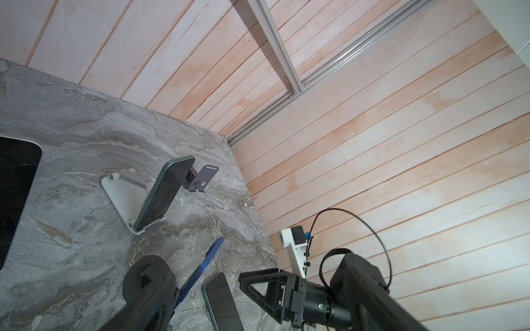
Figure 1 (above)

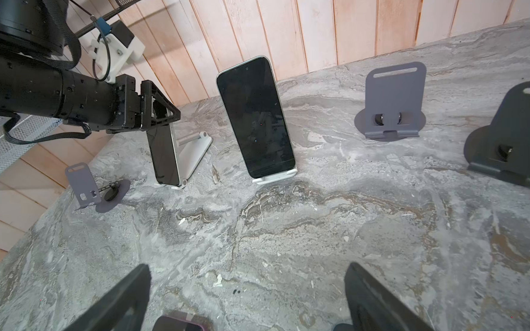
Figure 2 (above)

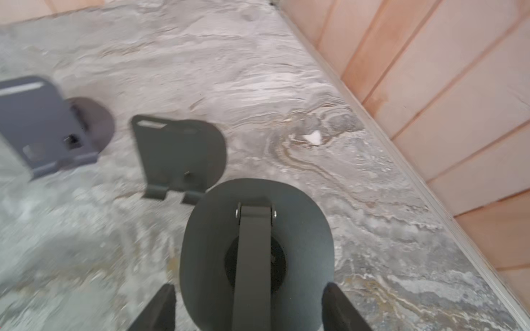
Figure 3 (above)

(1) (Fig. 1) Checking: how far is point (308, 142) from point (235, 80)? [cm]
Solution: Around 36.9 centimeters, point to point.
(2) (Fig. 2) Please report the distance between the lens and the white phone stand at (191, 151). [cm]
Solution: I'd estimate 42.1 centimeters.
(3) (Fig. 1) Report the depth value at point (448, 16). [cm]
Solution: It's roughly 60.4 centimeters from the lens.
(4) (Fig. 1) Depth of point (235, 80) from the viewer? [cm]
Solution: Close to 59.3 centimeters.
